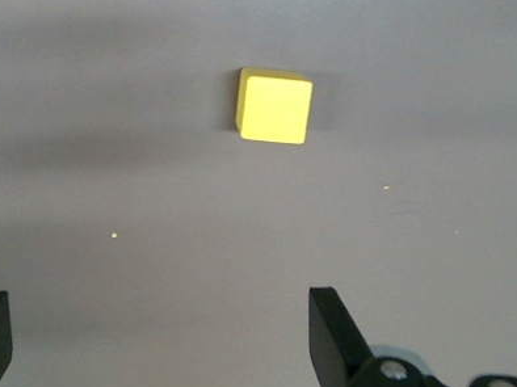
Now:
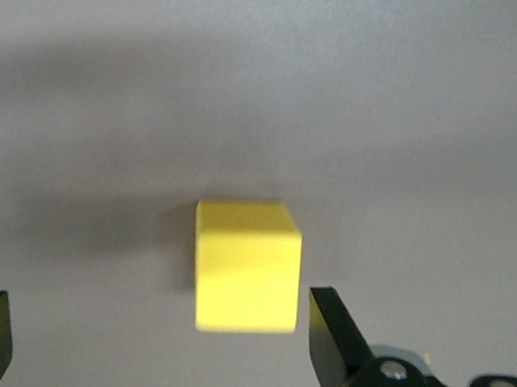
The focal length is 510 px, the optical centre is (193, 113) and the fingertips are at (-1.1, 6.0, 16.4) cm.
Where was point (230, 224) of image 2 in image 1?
[264, 75]
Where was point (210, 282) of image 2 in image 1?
[251, 109]
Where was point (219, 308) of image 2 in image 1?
[256, 127]
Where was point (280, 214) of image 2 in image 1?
[298, 75]
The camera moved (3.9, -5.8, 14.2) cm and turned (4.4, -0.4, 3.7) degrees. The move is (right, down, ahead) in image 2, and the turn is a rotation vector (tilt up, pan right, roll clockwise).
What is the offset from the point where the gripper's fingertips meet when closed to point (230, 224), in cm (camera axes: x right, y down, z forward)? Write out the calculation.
In image 1: (264, 75)
Lens distortion: small
Without the rotation = (264, 75) rotated by (-4.4, 0.4, -3.7) degrees = (266, 110)
Shift in y = 110 - 224 = -114 px
Pixels from centre = 110 - 113 = -3 px
Depth = (focal length * move down - pixels from centre * move ahead) / shift = (510 * (-5.8) - (-3) * 14.2) / (-114) = (-2958 - (-42.6)) / (-114) = -2915.4 / (-114) = 25.6 cm
Right of the camera = (x - centre x) * depth / focal length = (230 - 193) * 25.6 / 510 = 1.9 cm
Down from the camera = (y - centre y) * depth / focal length = (224 - 113) * 25.6 / 510 = 5.6 cm
From the fingertips = (right, down, depth) - fingertips = (1.9, 5.6, 25.6) - (-1.1, 6.0, 16.4) = (3.0, -0.4, 9.2) cm
Between the fingers? no
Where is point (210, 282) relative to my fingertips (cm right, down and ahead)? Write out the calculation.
In image 1: (251, 109)
Lens distortion: small
Without the rotation = (251, 109) rotated by (-4.4, 0.4, -3.7) degrees = (256, 144)
Shift in y = 144 - 282 = -138 px
Pixels from centre = 144 - 113 = 31 px
Depth = (focal length * move down - pixels from centre * move ahead) / shift = (510 * (-5.8) - 31 * 14.2) / (-138) = (-2958 - 440.2) / (-138) = -3398.2 / (-138) = 24.6 cm
Right of the camera = (x - centre x) * depth / focal length = (210 - 193) * 24.6 / 510 = 0.8 cm
Down from the camera = (y - centre y) * depth / focal length = (282 - 113) * 24.6 / 510 = 8.2 cm
From the fingertips = (right, down, depth) - fingertips = (0.8, 8.2, 24.6) - (-1.1, 6.0, 16.4) = (1.9, 2.2, 8.2) cm
Between the fingers? no
